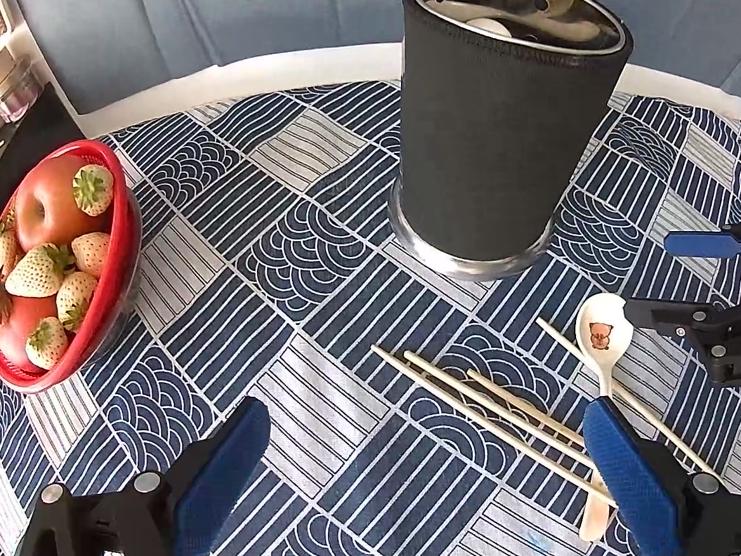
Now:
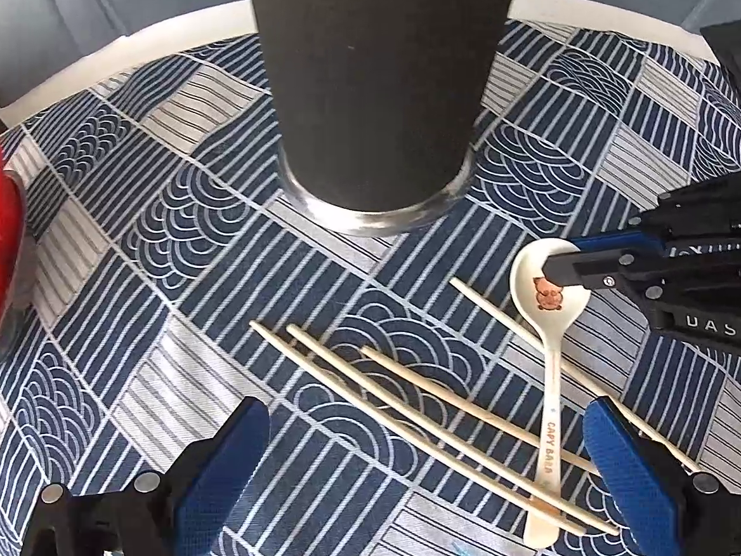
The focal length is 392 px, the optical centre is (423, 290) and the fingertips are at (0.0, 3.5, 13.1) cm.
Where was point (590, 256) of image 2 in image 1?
[661, 305]
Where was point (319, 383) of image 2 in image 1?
[429, 397]
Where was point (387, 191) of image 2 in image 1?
[492, 247]
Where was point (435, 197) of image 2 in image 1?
[525, 251]
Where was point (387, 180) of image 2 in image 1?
[495, 239]
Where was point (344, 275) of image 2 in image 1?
[451, 311]
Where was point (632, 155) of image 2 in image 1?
[677, 217]
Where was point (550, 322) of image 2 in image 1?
[602, 358]
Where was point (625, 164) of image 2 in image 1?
[671, 225]
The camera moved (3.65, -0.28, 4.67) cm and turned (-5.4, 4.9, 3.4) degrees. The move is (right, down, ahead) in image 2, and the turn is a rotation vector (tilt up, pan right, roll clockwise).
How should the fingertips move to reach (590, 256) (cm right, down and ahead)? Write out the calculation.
Match in image 1: (661, 305)
Lens distortion: too large to triangulate
Depth ≈ 16.8 cm
Right of the camera ≈ 7.7 cm
Down from the camera ≈ -1.6 cm
From the fingertips = (right, down, depth) - fingertips = (7.7, -1.6, 16.8) - (0.0, 3.5, 13.1) = (7.7, -5.1, 3.7) cm
Is that point where the fingertips would close? no
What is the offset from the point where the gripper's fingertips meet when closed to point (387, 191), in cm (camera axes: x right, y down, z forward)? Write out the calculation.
Match in image 1: (492, 247)
Lens distortion: small
Without the rotation = (492, 247) rotated by (5.4, -4.9, -3.4) degrees = (455, 207)
Shift in x = 455 - 387 = 68 px
Pixels from centre = 455 - 423 = 32 px
Depth = (focal length × move right - pixels from centre × move ahead) / shift = (392 × 3.65 - 32 × 4.67) / 68 = (1430.8 - 149.44) / 68 = 1281.36 / 68 = 18.8 cm
Right of the camera ≈ -1.8 cm
Down from the camera ≈ -4.9 cm
From the fingertips = (right, down, depth) - fingertips = (-1.8, -4.9, 18.8) - (0.0, 3.5, 13.1) = (-1.8, -8.4, 5.7) cm
Is that point where the fingertips would close? no
